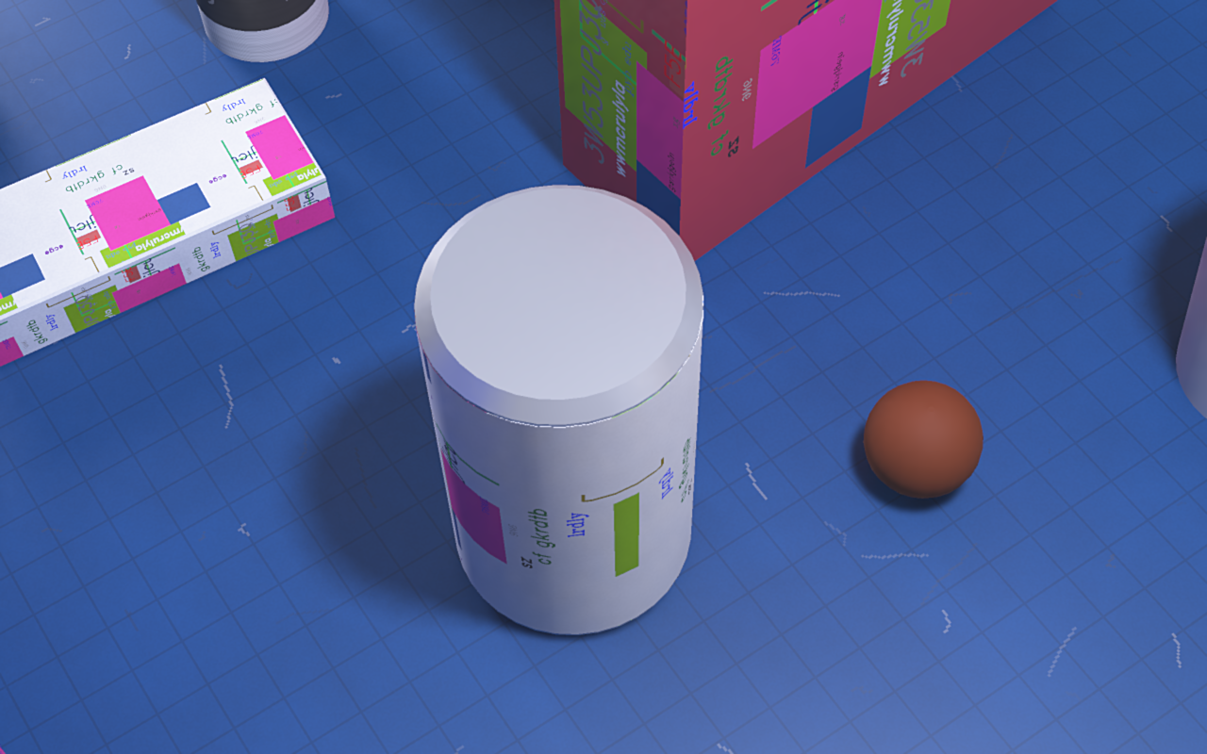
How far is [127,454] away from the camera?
0.537m

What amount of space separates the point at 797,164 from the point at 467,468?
18.4cm

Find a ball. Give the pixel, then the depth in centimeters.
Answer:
[923,439], 50.0 centimeters

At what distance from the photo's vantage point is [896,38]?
0.559 meters

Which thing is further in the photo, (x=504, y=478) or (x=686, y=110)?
(x=686, y=110)

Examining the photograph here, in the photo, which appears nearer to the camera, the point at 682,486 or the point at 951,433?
the point at 682,486

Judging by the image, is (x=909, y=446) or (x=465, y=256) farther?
(x=909, y=446)

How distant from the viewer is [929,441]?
50.0 cm

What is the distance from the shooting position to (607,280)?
1.372ft

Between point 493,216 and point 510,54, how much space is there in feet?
0.655

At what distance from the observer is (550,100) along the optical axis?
1.983ft

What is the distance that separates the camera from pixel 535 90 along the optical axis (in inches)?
23.88

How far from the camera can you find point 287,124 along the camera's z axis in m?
0.572

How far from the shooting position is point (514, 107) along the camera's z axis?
603mm

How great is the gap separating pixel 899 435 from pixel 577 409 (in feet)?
0.434

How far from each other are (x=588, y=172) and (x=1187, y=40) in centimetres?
20.8

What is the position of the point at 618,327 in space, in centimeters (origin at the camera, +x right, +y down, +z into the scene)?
(0.3, -1.1, 41.2)

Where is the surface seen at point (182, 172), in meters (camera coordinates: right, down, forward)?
(-0.129, -0.063, 0.563)
